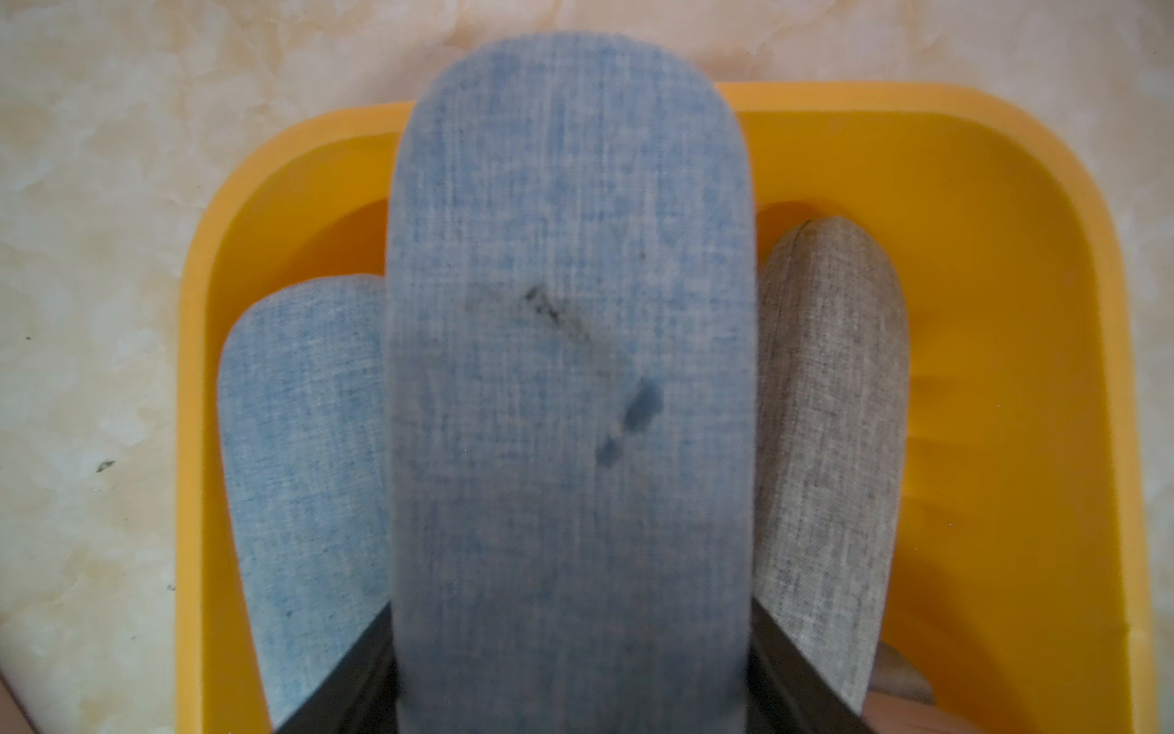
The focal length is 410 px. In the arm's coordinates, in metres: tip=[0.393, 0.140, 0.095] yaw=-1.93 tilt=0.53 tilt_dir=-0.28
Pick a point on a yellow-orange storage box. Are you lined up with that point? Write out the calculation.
Yellow-orange storage box: pixel (1016, 319)
Going straight down, the gripper lands at: (585, 495)
Error right in the image ≈ 0.130 m
Error up in the image ≈ 0.064 m
Image right, in the arm's axes = (cos(yaw), sin(yaw)) = (cos(-1.93), sin(-1.93)) = (-0.352, -0.936)
Image up, in the arm's axes = (-sin(yaw), cos(yaw)) = (0.936, -0.352)
Move = error right × image right + error up × image up = 0.130 × (-0.352, -0.936) + 0.064 × (0.936, -0.352) = (0.014, -0.144) m
Target = tip + move = (0.393, 0.140) + (0.014, -0.144) = (0.407, -0.004) m
Length of the move = √(0.014² + (-0.144)²) = 0.145 m
Lined up (within 0.02 m)? 0.145 ≥ 0.02, so no
